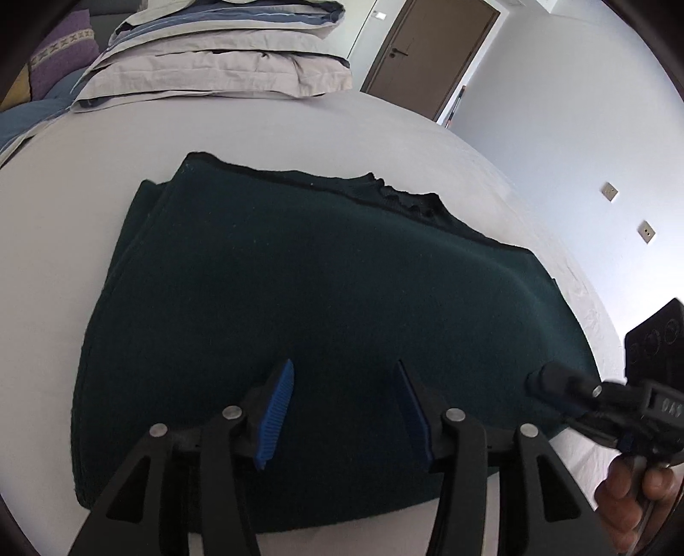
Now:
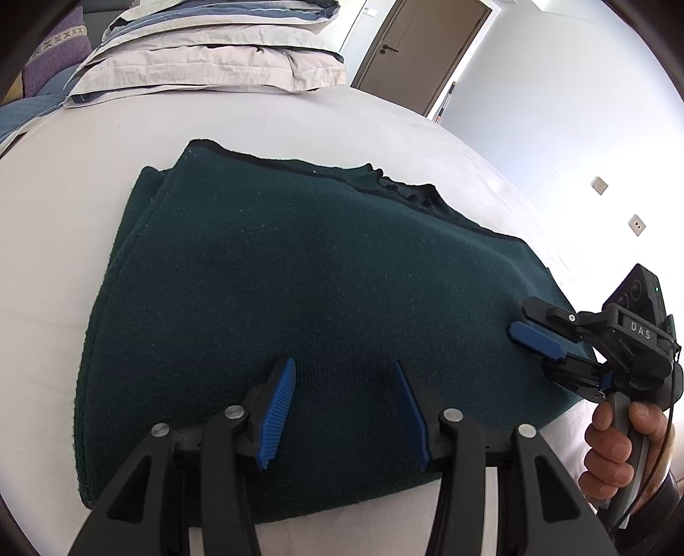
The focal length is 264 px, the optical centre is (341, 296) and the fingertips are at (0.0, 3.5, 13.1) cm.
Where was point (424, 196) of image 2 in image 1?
[427, 205]
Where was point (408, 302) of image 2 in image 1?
[400, 320]
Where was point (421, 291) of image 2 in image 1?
[414, 308]
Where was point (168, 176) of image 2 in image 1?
[165, 190]
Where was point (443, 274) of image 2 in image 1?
[440, 290]
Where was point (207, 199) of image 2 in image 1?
[203, 216]
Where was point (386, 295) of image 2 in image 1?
[379, 312]
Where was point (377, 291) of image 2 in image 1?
[369, 308]
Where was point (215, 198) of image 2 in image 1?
[210, 213]
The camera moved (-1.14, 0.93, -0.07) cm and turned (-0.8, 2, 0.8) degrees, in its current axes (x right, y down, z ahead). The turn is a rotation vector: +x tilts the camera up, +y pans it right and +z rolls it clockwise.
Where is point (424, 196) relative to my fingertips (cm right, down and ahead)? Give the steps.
Match in image 1: (427, 205)
Lens distortion: small
With the camera's turn undone = (427, 205) rotated by (0.8, -2, -0.8) degrees = (416, 201)
Disparity in x = 416 - 424 = -8 px, too small to triangulate
Depth ≈ 29.6 cm
Right of the camera ≈ 10.2 cm
Down from the camera ≈ -12.3 cm
From the fingertips = (right, down, depth) - fingertips = (10.2, -12.3, 29.6) - (0.0, 3.5, 13.1) = (10.2, -15.8, 16.5) cm
Would closing now pinch that exact spot? no
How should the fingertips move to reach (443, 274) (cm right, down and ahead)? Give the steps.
Match in image 1: (440, 290)
Lens distortion: too large to triangulate
Depth ≈ 18.1 cm
Right of the camera ≈ 7.4 cm
Down from the camera ≈ -1.6 cm
From the fingertips = (right, down, depth) - fingertips = (7.4, -1.6, 18.1) - (0.0, 3.5, 13.1) = (7.4, -5.1, 5.0) cm
Would closing now pinch that exact spot? no
